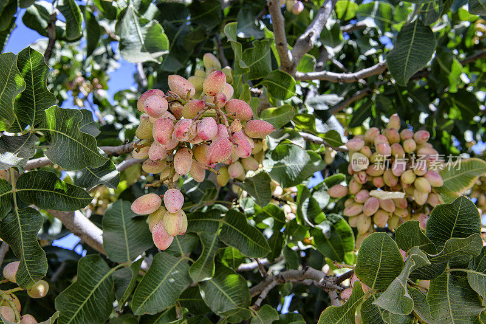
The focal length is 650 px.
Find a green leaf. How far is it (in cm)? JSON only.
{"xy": [32, 90], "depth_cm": 51.8}
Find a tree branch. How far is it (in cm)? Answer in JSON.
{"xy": [301, 279], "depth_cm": 63.6}
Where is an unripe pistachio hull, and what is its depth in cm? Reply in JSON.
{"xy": [146, 203], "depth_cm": 49.3}
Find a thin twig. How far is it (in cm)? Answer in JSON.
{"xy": [104, 149], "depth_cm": 60.7}
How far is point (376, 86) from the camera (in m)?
0.854
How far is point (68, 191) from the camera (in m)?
0.544
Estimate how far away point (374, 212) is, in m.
0.653
